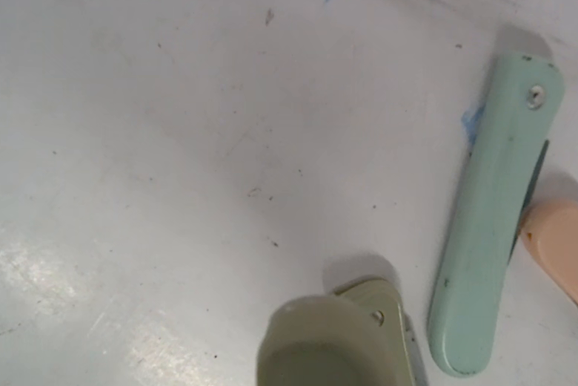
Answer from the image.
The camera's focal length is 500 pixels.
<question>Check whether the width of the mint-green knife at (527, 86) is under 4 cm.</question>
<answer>Yep.</answer>
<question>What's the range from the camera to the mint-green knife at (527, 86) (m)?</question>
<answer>0.145</answer>
